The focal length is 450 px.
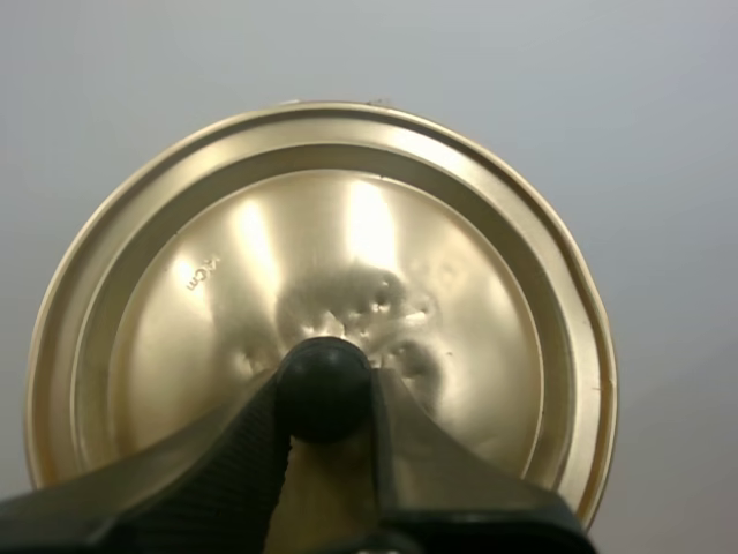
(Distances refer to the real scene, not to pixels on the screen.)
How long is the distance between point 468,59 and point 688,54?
189 millimetres

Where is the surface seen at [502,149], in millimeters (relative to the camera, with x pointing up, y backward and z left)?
(109, -385, -107)

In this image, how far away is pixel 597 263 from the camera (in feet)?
1.324

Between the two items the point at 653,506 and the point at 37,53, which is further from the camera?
the point at 653,506

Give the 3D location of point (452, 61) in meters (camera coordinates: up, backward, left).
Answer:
(0.184, -0.383, -0.065)

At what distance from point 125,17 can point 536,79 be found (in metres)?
0.353

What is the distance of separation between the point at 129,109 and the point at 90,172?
0.063 metres

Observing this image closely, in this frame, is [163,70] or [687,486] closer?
[163,70]

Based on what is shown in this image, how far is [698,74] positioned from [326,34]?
321mm

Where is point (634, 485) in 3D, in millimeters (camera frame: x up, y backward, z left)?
(-227, -482, -280)

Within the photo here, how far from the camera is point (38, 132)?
1.228 ft

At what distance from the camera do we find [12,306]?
38.7cm

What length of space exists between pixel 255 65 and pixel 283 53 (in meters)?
0.025

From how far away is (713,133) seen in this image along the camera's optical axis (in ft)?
1.251

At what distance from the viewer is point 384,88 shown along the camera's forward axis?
381mm

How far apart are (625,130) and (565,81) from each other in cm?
6.7

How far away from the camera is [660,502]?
0.492 meters

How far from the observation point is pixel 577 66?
382 millimetres

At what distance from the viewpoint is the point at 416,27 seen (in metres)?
0.383

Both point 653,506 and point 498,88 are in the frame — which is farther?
point 653,506

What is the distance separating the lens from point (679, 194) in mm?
390
